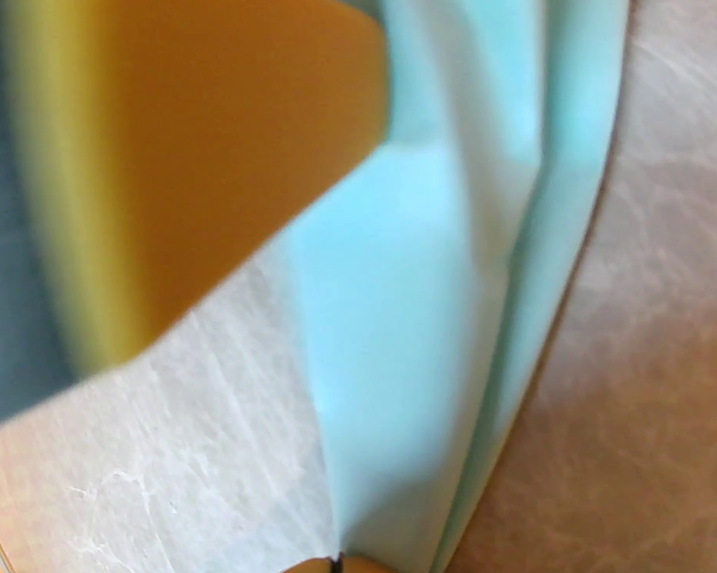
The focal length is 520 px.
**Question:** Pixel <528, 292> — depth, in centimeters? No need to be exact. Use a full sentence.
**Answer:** Pixel <528, 292> lies at roughly 7 cm from the camera.

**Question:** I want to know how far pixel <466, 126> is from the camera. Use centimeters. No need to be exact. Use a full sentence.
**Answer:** Looking through the camera, pixel <466, 126> is about 7 cm away.

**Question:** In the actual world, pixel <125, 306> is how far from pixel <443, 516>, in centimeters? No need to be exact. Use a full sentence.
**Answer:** The 3D distance between pixel <125, 306> and pixel <443, 516> comes to 6 cm.

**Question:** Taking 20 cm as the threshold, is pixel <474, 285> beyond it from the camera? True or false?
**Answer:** False.

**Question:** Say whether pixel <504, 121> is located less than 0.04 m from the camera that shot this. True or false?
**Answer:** False.

